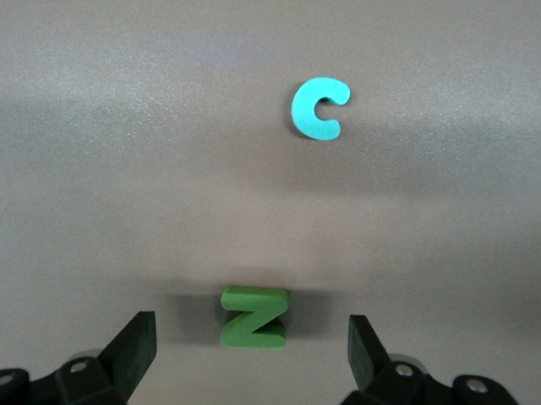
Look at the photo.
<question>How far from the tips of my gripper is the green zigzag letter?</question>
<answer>approximately 0.8 centimetres</answer>
